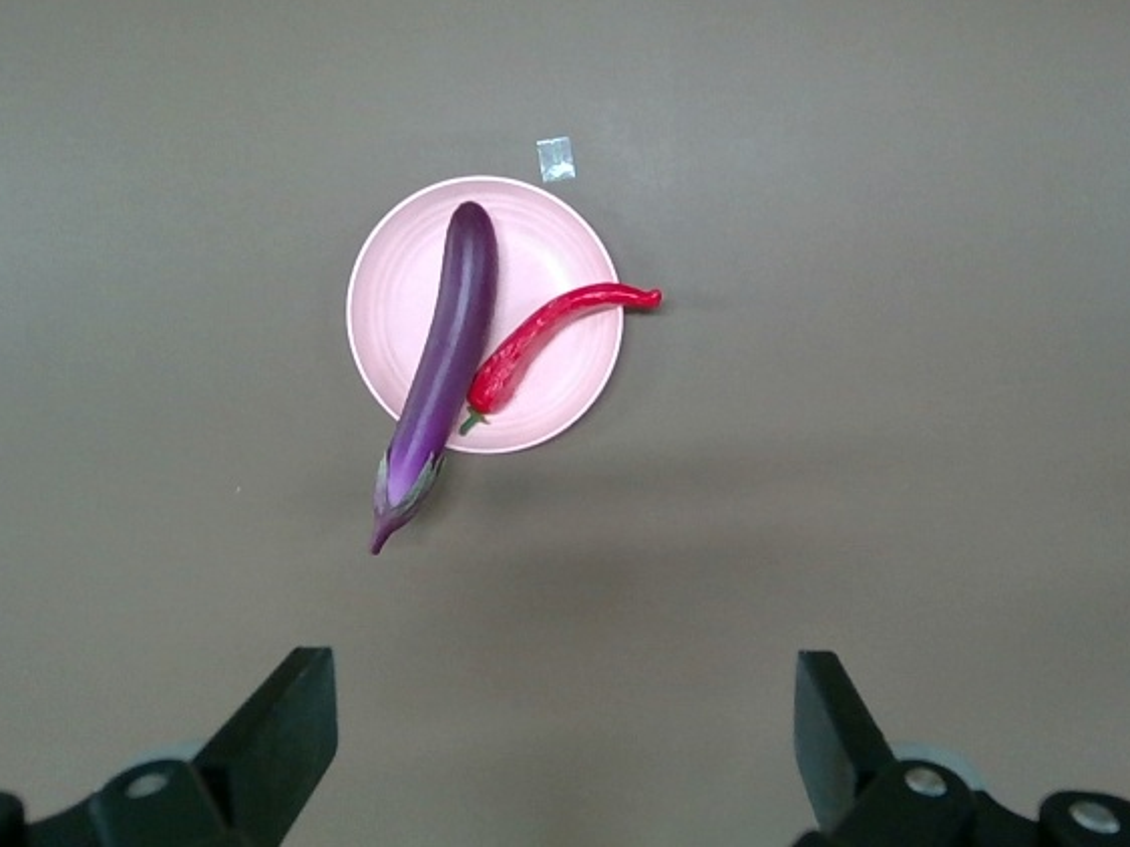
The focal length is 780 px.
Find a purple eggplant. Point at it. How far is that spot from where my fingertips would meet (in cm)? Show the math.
Where the fingertips would meet: pixel (568, 667), depth ≈ 16.4 cm
Purple eggplant: pixel (453, 355), depth ≈ 53.3 cm
Ahead = object depth - fingertip depth = 53.3 - 16.4 = 36.9 cm
Right of the fingertips ≈ -10.2 cm
Down from the fingertips ≈ -7.4 cm
Distance = √(ahead² + right² + down²) = √(36.9² + (-10.2)² + (-7.4)²) = 39.0 cm
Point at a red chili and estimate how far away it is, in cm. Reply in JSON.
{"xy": [497, 379], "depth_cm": 55.2}
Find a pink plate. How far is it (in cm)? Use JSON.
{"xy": [551, 252], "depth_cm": 56.5}
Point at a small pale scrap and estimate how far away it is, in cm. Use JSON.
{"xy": [555, 151], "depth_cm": 56.3}
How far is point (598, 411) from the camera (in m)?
0.584
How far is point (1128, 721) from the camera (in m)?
0.608
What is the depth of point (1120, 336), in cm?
57.4
